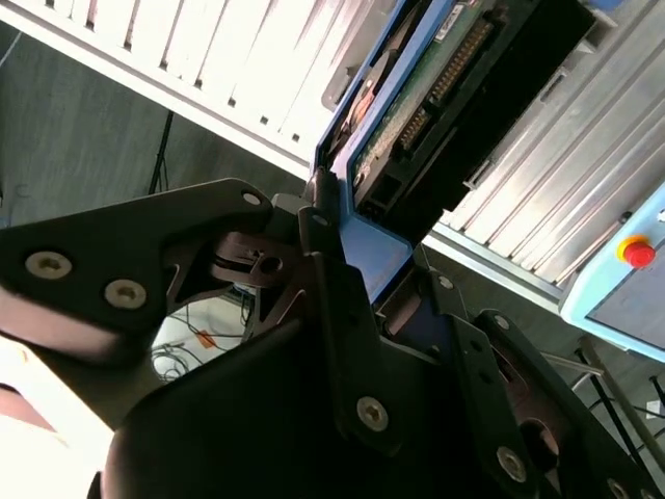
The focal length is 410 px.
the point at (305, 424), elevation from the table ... 43 cm
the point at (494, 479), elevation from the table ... 43 cm
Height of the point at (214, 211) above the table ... 38 cm
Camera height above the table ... 47 cm
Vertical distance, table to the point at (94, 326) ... 42 cm
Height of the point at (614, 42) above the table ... 0 cm
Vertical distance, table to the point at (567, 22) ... 35 cm
